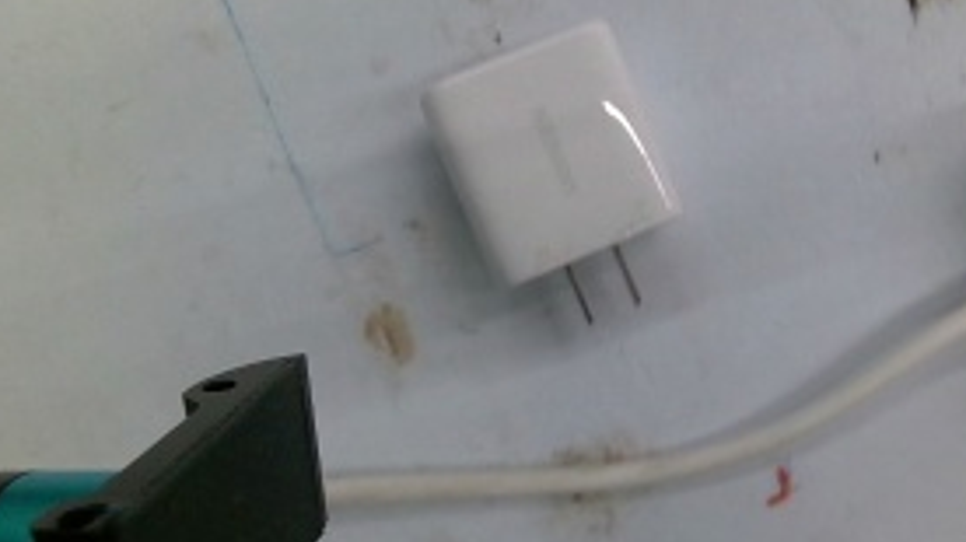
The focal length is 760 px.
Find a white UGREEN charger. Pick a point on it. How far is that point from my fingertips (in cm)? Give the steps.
Where the fingertips would meet: at (649, 431), depth ≈ 11.4 cm
White UGREEN charger: at (551, 159), depth ≈ 17.1 cm
Forward = object depth - fingertip depth = 17.1 - 11.4 = 5.7 cm
Right of the fingertips ≈ -1.7 cm
Down from the fingertips ≈ -5.7 cm
Straight-line distance = √(forward² + right² + down²) = √(5.7² + (-1.7)² + (-5.7)²) = 8.2 cm
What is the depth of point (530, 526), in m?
0.206
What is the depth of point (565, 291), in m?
0.202
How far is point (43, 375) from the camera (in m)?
0.192
